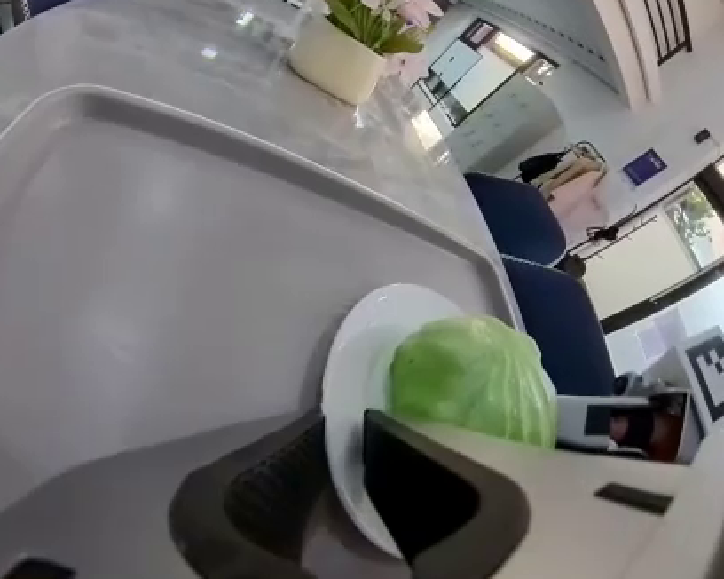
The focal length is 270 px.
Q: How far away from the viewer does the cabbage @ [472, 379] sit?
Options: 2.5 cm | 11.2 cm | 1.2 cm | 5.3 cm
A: 11.2 cm
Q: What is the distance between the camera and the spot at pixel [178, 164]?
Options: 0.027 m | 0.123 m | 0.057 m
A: 0.123 m
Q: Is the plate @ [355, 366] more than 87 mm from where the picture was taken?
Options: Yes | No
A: Yes
